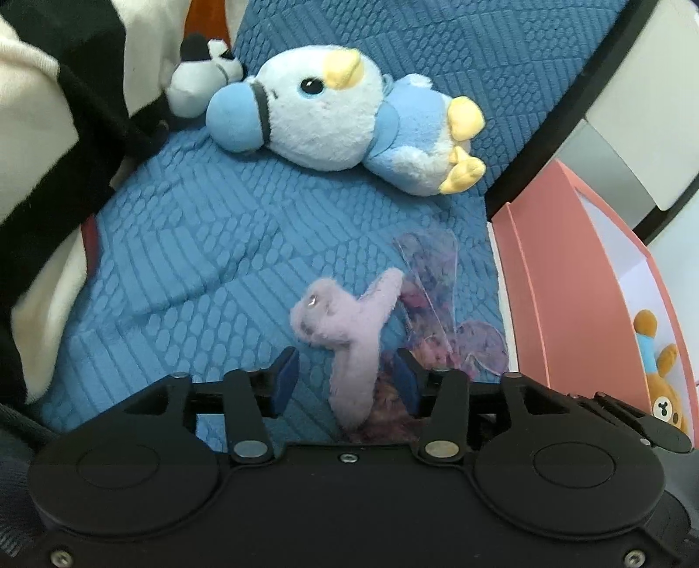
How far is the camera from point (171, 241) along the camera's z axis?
210 mm

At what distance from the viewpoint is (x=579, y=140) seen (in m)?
0.308

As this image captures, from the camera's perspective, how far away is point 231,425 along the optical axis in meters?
0.070

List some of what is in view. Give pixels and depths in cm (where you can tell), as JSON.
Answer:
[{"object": "small panda plush", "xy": [201, 74], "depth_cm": 22.9}, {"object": "bear toy", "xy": [661, 382]}, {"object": "blue quilted cover", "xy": [197, 262], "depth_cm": 20.9}, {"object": "pink box", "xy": [568, 306], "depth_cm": 24.7}]

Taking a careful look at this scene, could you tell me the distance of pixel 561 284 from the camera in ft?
0.858

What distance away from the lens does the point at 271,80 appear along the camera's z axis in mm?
234

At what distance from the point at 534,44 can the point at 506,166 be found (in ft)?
0.521

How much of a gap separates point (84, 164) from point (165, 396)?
19.3cm

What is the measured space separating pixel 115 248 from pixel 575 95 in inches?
17.94

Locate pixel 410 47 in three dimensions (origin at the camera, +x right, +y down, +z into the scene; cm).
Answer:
(6.1, -24.8, 27.8)

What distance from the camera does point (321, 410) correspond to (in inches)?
7.53

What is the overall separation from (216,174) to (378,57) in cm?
20.9

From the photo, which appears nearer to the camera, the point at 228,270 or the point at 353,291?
the point at 228,270

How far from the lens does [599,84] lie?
0.235 meters

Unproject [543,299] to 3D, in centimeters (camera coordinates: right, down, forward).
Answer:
(18.3, 1.3, 27.9)

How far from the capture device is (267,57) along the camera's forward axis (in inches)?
11.31

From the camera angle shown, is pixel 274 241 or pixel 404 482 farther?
pixel 274 241
